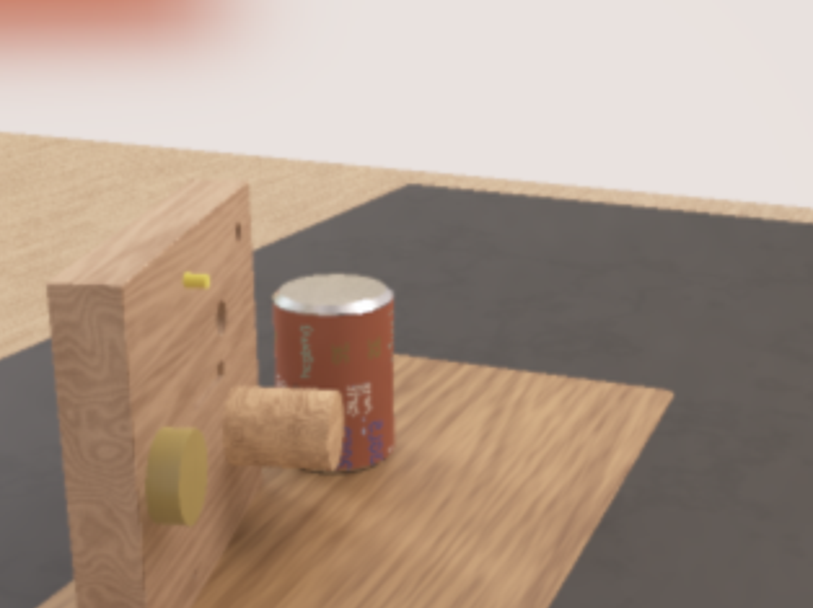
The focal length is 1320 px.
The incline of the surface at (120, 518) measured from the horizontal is 90°.
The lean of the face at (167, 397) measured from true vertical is 0°.
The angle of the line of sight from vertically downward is 73°.
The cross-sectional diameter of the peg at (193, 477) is 2 inches.
